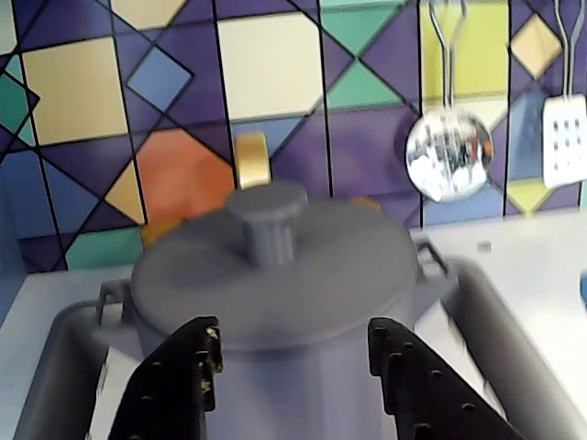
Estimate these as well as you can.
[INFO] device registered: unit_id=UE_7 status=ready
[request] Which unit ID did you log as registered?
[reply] UE_7
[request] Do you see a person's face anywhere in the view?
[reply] No, there isn't one.
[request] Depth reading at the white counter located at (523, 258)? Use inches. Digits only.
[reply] 14.3
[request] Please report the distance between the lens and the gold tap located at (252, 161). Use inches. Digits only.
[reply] 11.2
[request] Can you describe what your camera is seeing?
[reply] A large grey lidded pot sits in front of a colourful geometric tiled wall, with metal utensils hanging at the right and two dark gripper fingers in the foreground.
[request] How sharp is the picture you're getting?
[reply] It's rather soft and slightly blurry, though the scene is brightly lit.
